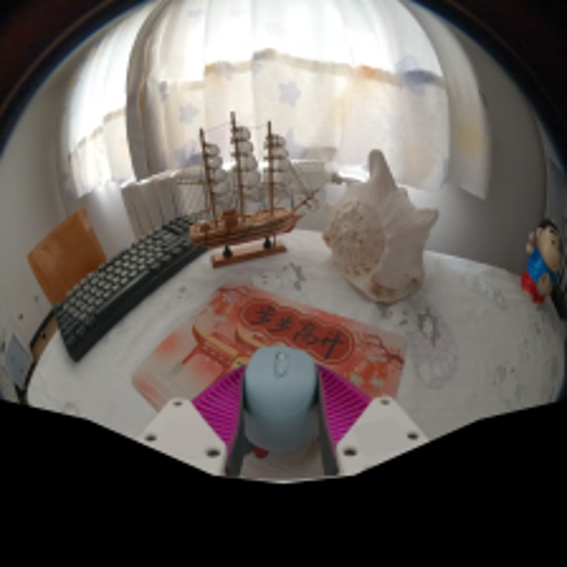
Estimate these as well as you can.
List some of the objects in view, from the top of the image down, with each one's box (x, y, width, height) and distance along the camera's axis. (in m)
wooden model sailing ship: [190, 114, 129, 154], 0.330 m
white conch shell: [324, 149, 114, 155], 0.268 m
black keyboard: [53, 218, 155, 144], 0.243 m
red mouse pad: [132, 284, 273, 126], 0.266 m

